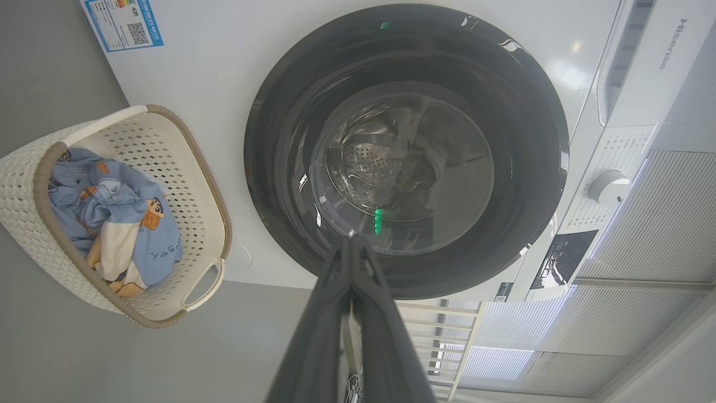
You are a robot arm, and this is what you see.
Q1. distance camera the knob
A1. 39.3 cm

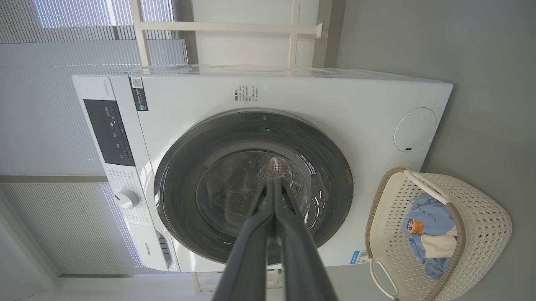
Q2. distance camera the basket
A2. 32.3 cm

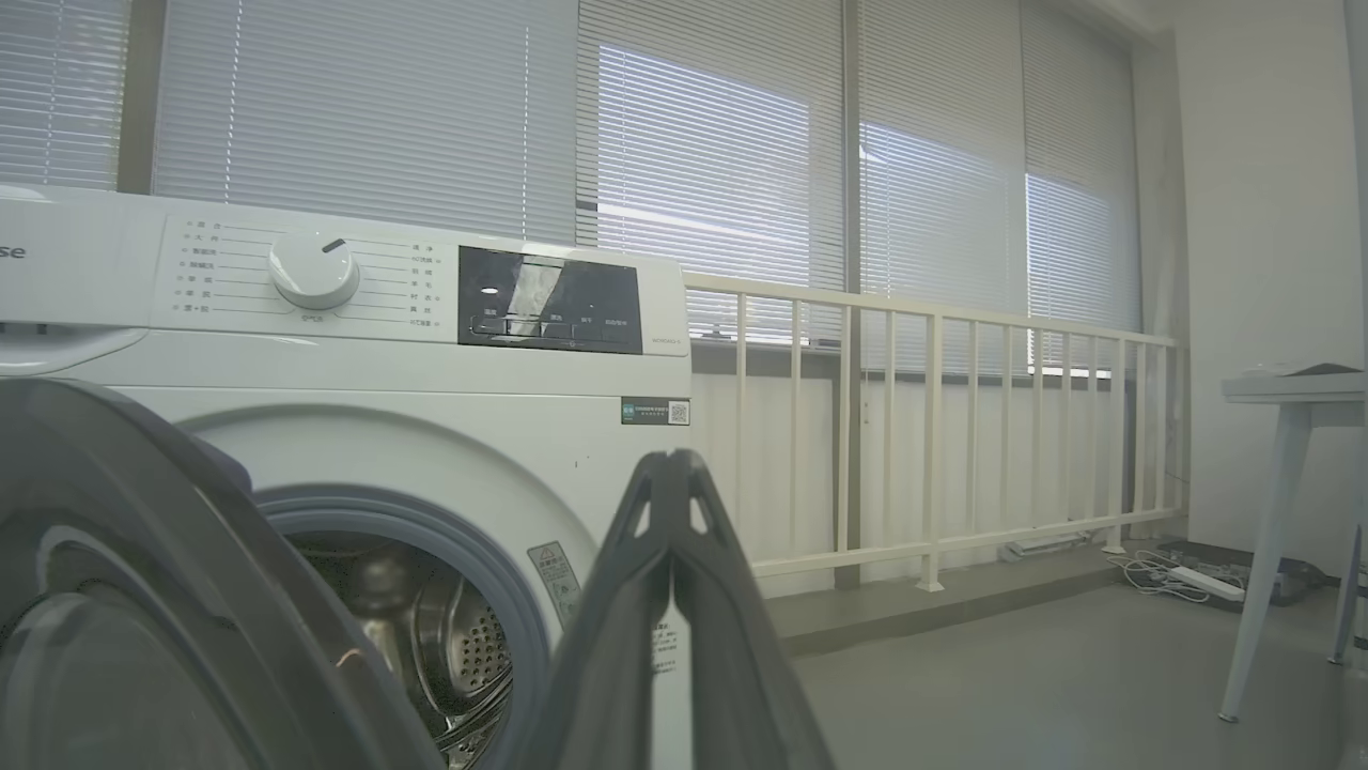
Q3. distance camera the white railing
A3. 199.6 cm

